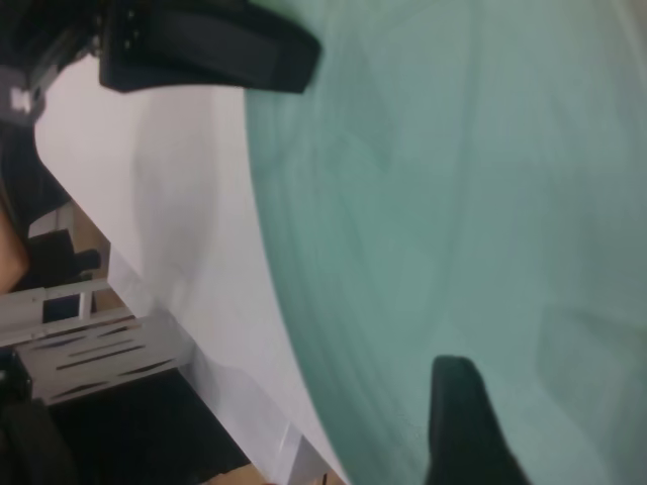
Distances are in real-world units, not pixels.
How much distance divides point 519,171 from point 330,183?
0.384ft

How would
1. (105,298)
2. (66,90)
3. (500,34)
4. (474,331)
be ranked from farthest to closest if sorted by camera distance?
(105,298), (66,90), (474,331), (500,34)

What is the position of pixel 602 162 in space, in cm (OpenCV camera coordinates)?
(10.6, -3.2, 23.3)

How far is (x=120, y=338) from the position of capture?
4.061ft

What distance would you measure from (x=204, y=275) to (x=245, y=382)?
68.0 cm

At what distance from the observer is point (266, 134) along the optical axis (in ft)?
1.26

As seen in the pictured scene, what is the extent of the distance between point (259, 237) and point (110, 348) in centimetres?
90.2

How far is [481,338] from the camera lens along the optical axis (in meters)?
0.28

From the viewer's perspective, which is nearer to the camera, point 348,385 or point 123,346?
point 348,385

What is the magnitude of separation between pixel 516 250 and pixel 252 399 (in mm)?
893

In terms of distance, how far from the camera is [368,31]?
309 mm

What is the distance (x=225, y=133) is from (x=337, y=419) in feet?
0.66

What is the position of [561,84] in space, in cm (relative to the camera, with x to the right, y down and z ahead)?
(9.4, -6.3, 24.0)

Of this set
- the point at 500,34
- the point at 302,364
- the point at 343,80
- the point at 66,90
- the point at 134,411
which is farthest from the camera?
the point at 134,411

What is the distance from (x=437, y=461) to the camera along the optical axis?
0.09 m

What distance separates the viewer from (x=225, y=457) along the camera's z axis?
116.0cm

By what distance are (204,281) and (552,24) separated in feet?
1.01

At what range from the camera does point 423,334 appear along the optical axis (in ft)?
1.02

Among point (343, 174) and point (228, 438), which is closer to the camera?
point (343, 174)

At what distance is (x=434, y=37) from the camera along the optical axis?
28.0 centimetres

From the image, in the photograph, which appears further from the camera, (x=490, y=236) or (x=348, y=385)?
(x=348, y=385)

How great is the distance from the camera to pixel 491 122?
10.43 inches

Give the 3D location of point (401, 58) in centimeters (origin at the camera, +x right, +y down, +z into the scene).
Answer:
(4.0, -9.1, 29.6)
